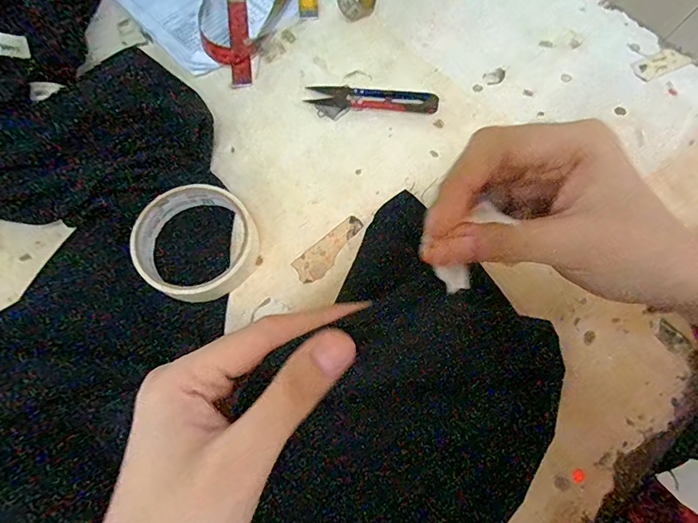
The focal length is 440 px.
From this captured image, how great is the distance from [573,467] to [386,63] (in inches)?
14.48

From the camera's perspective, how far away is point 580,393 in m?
0.308

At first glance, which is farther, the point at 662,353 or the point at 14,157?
the point at 14,157

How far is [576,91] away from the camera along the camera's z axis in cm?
38.9

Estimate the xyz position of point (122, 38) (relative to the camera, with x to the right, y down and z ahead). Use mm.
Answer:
(-212, -211, 441)

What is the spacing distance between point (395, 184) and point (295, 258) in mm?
102

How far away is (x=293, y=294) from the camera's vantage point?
34.9 cm

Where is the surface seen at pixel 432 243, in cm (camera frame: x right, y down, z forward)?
(3.3, -0.7, 17.3)

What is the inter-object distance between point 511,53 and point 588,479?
0.363 m

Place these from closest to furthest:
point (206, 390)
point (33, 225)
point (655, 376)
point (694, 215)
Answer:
1. point (206, 390)
2. point (655, 376)
3. point (694, 215)
4. point (33, 225)

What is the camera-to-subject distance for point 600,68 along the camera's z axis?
0.393 meters

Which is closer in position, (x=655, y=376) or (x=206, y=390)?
(x=206, y=390)

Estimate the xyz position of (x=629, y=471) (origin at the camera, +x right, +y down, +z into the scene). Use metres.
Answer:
(0.190, 0.143, 0.287)

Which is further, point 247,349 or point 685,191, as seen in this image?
point 685,191

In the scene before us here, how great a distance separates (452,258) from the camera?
0.564 ft

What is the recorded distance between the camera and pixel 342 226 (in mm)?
364

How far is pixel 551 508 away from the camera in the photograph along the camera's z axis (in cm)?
28.8

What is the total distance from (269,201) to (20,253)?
0.198 m

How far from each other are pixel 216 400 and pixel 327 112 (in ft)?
0.961

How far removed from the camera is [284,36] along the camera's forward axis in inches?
17.01

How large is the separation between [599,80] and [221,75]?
347 mm

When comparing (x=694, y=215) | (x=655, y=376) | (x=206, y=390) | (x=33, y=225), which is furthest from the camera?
(x=33, y=225)

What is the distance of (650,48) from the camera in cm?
39.3
